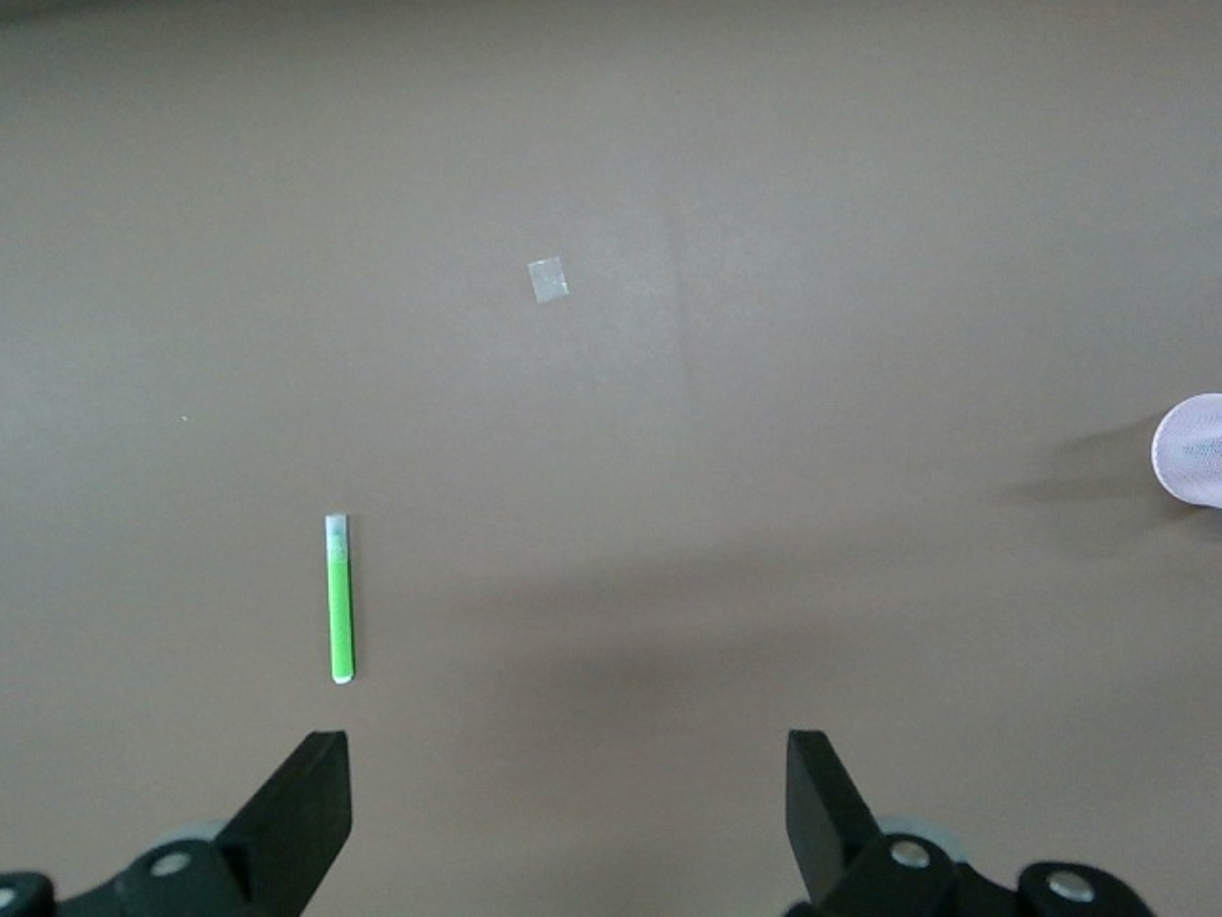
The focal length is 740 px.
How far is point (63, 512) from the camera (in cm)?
58.2
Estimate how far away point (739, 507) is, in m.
0.55
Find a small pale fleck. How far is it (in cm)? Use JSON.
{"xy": [548, 281], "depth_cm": 54.7}
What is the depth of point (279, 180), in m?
0.55
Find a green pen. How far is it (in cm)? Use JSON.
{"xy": [337, 524], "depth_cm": 56.8}
